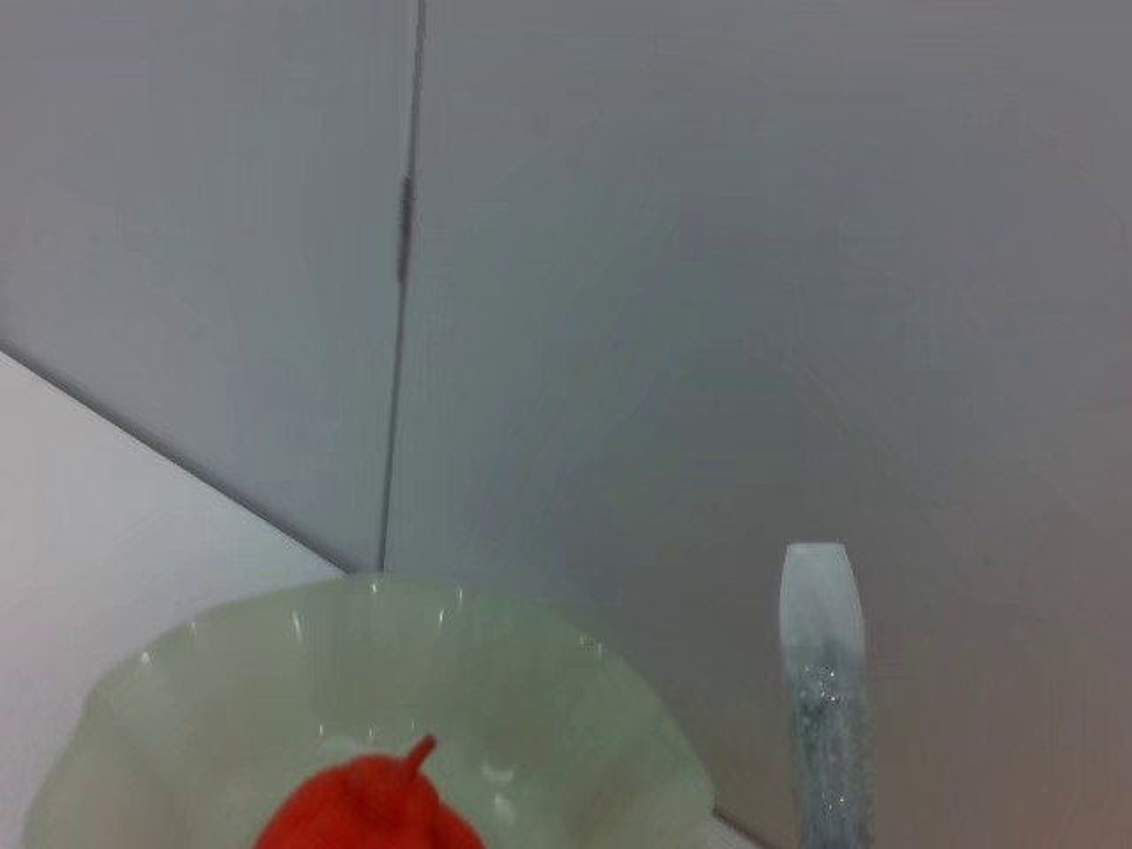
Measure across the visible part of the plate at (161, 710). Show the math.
Physical size ≈ 20.8 cm
Edge pixels: (82, 711), (665, 711)
Size in pixels = 665 − 82 = 583 px
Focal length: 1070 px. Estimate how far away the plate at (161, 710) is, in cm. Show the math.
Distance from the camera = focal length × physical size / size in pixels = 1070 × 20.8 / 583 = 38.2 cm
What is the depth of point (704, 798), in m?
0.38
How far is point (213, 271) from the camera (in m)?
0.58
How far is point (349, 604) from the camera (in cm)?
45.3
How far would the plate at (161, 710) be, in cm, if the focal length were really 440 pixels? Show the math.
Distance from the camera = focal length × physical size / size in pixels = 440 × 20.8 / 583 = 15.7 cm
